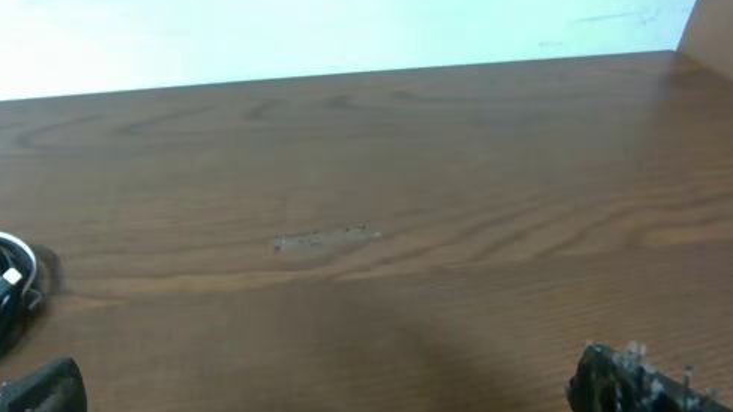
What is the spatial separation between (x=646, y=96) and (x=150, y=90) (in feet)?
1.86

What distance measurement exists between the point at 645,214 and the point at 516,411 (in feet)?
0.73

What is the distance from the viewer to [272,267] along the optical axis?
0.34m

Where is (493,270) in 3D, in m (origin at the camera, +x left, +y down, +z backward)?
(-0.087, 0.045, -0.345)

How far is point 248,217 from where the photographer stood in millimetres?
380

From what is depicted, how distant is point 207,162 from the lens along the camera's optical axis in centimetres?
44.3

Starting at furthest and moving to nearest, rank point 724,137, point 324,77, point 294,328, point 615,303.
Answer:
point 324,77, point 724,137, point 615,303, point 294,328

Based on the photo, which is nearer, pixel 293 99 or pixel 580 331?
pixel 580 331

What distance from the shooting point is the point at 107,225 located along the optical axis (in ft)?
1.20

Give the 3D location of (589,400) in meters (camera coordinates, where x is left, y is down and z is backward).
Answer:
(-0.041, 0.036, -0.093)

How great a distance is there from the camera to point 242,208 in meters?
0.39

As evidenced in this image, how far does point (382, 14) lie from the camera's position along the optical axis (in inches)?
22.99

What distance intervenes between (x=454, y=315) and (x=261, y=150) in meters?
0.25

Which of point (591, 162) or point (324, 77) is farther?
point (324, 77)

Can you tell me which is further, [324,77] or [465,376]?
[324,77]

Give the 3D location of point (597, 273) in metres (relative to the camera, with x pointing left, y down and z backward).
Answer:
(-0.156, 0.047, -0.347)

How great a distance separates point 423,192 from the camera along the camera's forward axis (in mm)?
415

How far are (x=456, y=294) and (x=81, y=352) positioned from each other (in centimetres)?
23.7

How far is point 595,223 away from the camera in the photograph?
15.34 inches

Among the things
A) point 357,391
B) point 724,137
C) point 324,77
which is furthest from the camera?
point 324,77

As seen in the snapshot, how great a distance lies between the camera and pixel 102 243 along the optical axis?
34.8 cm

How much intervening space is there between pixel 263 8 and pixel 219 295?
36.9 cm

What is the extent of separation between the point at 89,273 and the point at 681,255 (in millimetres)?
420
